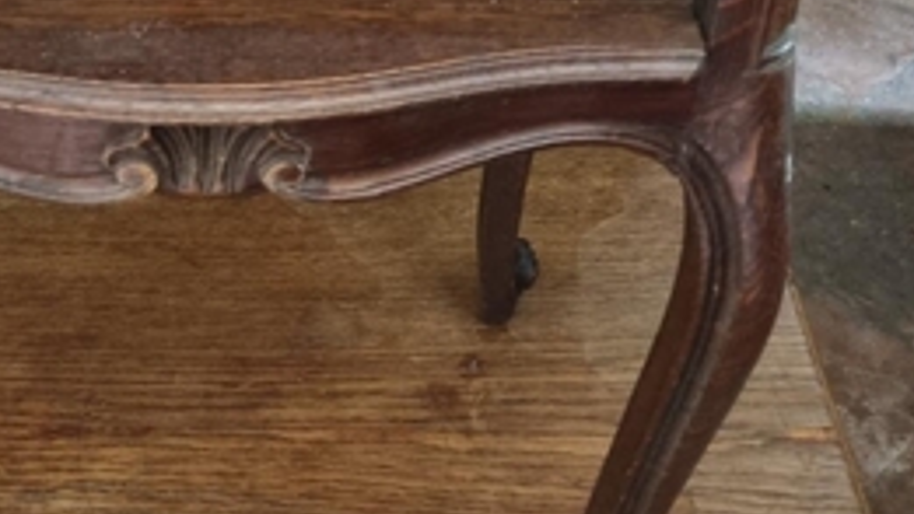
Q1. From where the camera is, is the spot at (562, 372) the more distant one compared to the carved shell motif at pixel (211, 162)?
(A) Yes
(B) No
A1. A

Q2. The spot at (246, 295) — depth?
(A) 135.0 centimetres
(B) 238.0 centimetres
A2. A

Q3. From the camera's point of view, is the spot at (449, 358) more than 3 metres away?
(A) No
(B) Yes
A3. A

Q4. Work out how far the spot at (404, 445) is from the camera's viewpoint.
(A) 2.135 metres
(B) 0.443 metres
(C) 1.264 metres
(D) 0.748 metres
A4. C

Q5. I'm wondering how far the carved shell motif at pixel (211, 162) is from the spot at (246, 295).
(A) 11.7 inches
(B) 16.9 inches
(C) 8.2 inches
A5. B

